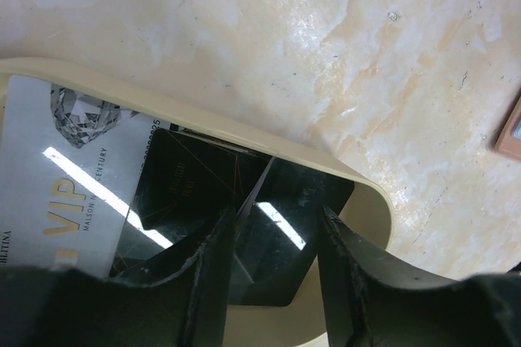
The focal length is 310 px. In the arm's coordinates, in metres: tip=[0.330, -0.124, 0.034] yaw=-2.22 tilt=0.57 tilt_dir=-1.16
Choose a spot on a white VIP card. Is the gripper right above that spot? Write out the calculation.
White VIP card: pixel (58, 180)
Going straight down, the gripper lands at: (269, 204)
Gap right in the image ≈ -0.088 m
Gap up in the image ≈ 0.025 m
Image right, in the arm's axes = (cos(yaw), sin(yaw)) = (cos(-2.22), sin(-2.22)) = (-0.605, -0.797)
Image up, in the arm's axes = (-sin(yaw), cos(yaw)) = (0.797, -0.605)
Move = gap right · image right + gap up · image up = -0.088 · (-0.605, -0.797) + 0.025 · (0.797, -0.605) = (0.073, 0.055) m
Goal = tip + move = (0.330, -0.124) + (0.073, 0.055) = (0.403, -0.069) m
Distance to move = √(0.073² + 0.055²) = 0.091 m
Lined up (within 0.02 m)? 0.091 ≥ 0.02, so no
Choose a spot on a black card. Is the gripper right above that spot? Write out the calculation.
Black card: pixel (289, 230)
Going straight down, the gripper lands at: (269, 204)
Gap right in the image ≈ 0.010 m
Gap up in the image ≈ -0.017 m
Image right, in the arm's axes = (cos(yaw), sin(yaw)) = (cos(-2.22), sin(-2.22)) = (-0.605, -0.797)
Image up, in the arm's axes = (-sin(yaw), cos(yaw)) = (0.797, -0.605)
Move = gap right · image right + gap up · image up = 0.010 · (-0.605, -0.797) + (-0.017) · (0.797, -0.605) = (-0.020, 0.002) m
Goal = tip + move = (0.330, -0.124) + (-0.020, 0.002) = (0.310, -0.122) m
Distance to move = √((-0.020)² + 0.002²) = 0.02010 m
Lined up (within 0.02 m)? 0.02010 ≥ 0.02, so no
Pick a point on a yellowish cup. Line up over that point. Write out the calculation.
Yellowish cup: pixel (253, 142)
Going straight down, the gripper lands at: (269, 204)
Gap right in the image ≈ -0.014 m
Gap up in the image ≈ 0.041 m
Image right, in the arm's axes = (cos(yaw), sin(yaw)) = (cos(-2.22), sin(-2.22)) = (-0.605, -0.797)
Image up, in the arm's axes = (-sin(yaw), cos(yaw)) = (0.797, -0.605)
Move = gap right · image right + gap up · image up = -0.014 · (-0.605, -0.797) + 0.041 · (0.797, -0.605) = (0.041, -0.014) m
Goal = tip + move = (0.330, -0.124) + (0.041, -0.014) = (0.371, -0.138) m
Distance to move = √(0.041² + (-0.014)²) = 0.043 m
Lined up before moving (within 0.02 m)? 0.043 ≥ 0.02, so no
